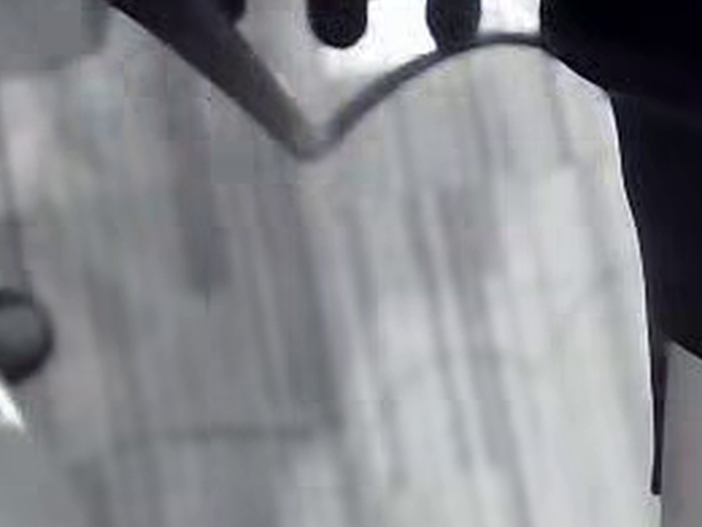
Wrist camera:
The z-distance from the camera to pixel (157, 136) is 60.4 cm.
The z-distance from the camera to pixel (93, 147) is 59.3 cm.
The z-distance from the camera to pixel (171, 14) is 16.9 cm.
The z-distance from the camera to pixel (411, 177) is 64.7 cm.
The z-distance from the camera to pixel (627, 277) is 68.8 cm.
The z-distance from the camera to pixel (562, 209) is 67.6 cm.
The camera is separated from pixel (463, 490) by 65.0 cm.
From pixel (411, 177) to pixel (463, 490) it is 25.1 cm.
